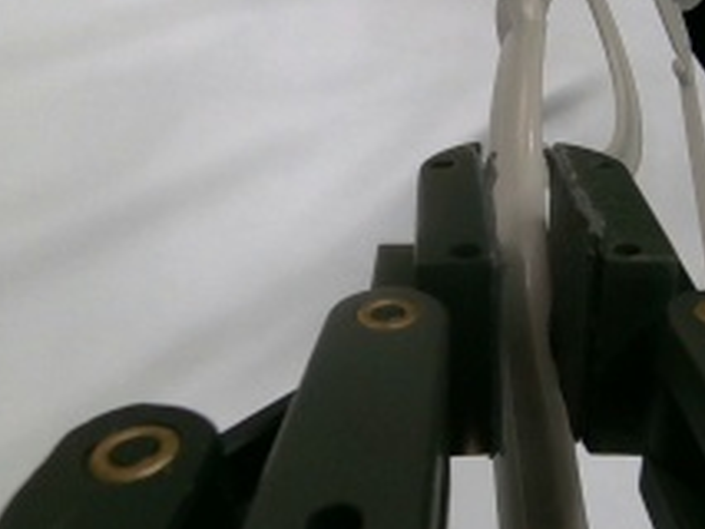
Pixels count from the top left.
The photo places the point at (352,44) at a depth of 33.5 cm.
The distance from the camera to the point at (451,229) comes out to 9.4 cm.
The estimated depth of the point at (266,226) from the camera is 28.6 cm.
